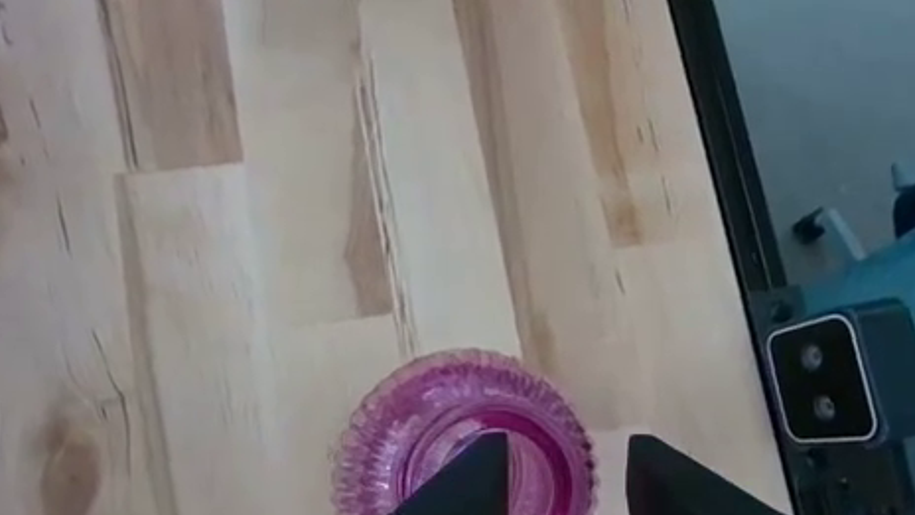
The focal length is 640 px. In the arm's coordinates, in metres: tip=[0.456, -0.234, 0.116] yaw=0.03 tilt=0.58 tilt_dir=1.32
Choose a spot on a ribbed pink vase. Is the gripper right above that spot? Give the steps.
Ribbed pink vase: pixel (458, 395)
Going straight down, the gripper lands at: (541, 468)
Error right in the image ≈ -0.019 m
Error up in the image ≈ 0.017 m
Image right, in the arm's axes = (cos(yaw), sin(yaw)) = (cos(0.03), sin(0.03)) = (1.000, 0.030)
Image up, in the arm's axes = (-sin(yaw), cos(yaw)) = (-0.030, 1.000)
Move = error right * image right + error up * image up = -0.019 * (1.000, 0.030) + 0.017 * (-0.030, 1.000) = (-0.020, 0.016) m
Target = tip + move = (0.456, -0.234) + (-0.020, 0.016) = (0.436, -0.218) m
Length of the move = sqrt((-0.020)^2 + 0.016^2) = 0.026 m
Lined up (within 0.02 m)? 0.026 >= 0.02, so no
